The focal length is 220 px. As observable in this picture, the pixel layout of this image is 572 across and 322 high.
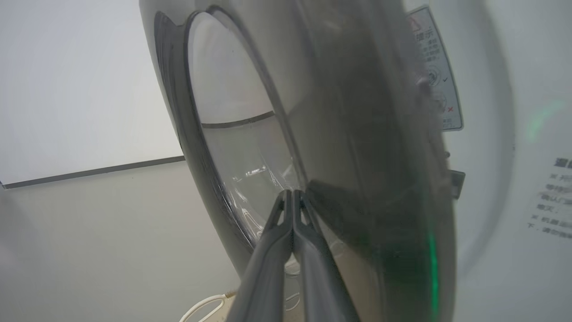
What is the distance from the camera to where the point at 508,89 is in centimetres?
9.4

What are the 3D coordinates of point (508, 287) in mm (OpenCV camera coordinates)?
(136, 77, 121)

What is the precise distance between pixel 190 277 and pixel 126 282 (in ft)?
0.73

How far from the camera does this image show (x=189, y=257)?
753 mm

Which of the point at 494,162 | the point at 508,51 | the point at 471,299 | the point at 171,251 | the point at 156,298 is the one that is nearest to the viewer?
the point at 508,51

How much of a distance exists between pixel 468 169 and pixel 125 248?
107.1 centimetres

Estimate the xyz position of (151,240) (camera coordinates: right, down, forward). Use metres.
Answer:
(-0.526, 0.321, 0.853)

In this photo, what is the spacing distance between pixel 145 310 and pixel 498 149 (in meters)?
0.82

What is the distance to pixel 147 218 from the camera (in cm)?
98.2

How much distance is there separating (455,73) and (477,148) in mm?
44

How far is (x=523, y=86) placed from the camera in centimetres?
9.0

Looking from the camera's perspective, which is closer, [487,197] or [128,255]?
[487,197]

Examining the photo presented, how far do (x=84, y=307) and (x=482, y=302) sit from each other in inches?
37.27

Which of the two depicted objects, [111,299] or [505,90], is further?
[111,299]

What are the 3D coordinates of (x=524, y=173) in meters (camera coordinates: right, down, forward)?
(0.119, 0.006, 0.100)

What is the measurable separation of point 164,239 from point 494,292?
0.97 metres

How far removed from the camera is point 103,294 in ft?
2.17

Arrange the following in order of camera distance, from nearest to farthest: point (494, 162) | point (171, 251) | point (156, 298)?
1. point (494, 162)
2. point (156, 298)
3. point (171, 251)

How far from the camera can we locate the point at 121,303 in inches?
24.46

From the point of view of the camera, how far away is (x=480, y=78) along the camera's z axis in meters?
0.10

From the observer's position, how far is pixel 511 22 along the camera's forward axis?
0.09 meters

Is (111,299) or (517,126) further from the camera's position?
(111,299)

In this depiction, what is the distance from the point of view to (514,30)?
8.6 cm
